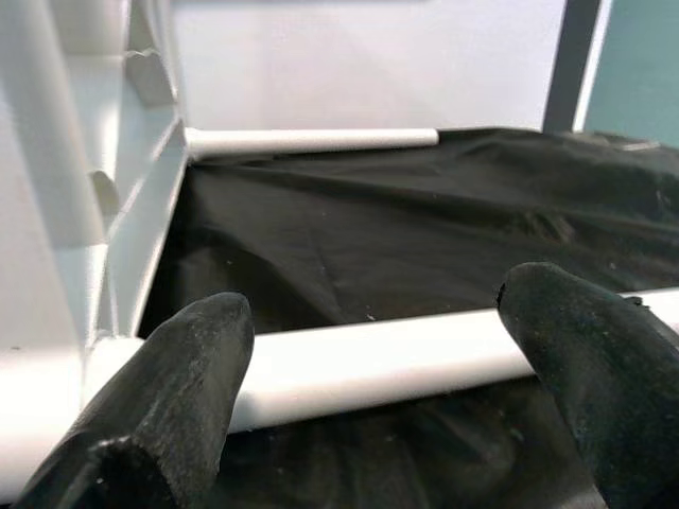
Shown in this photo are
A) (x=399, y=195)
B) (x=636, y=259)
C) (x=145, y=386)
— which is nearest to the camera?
(x=145, y=386)

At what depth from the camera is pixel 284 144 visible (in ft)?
2.197

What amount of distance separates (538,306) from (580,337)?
0.046 ft

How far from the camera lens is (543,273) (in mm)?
90

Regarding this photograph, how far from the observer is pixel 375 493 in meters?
0.156

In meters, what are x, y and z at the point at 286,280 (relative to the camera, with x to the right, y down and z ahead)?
(-0.040, 0.019, 0.296)

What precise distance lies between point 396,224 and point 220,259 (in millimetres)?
168

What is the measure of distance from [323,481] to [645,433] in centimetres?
12.7

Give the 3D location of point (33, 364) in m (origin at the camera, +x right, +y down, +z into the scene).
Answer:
(-0.099, 0.035, 0.134)

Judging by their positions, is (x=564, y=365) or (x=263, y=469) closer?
(x=564, y=365)

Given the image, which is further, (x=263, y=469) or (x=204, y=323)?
(x=263, y=469)

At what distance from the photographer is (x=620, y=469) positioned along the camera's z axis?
2.58 inches

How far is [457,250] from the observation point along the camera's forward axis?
13.85 inches

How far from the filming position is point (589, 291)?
0.255 feet

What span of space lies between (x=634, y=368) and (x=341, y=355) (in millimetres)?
134

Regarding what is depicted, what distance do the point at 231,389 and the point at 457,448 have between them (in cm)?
12.5

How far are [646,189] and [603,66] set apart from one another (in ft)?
2.079

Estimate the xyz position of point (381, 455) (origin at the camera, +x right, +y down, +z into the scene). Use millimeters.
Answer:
(15, 81, 171)

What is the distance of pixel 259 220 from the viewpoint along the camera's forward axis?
414mm

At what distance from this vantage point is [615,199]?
43.0cm

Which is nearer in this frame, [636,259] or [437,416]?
[437,416]

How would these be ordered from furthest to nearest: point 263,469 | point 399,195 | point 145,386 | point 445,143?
point 445,143 → point 399,195 → point 263,469 → point 145,386

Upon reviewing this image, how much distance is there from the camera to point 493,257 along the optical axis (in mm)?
341
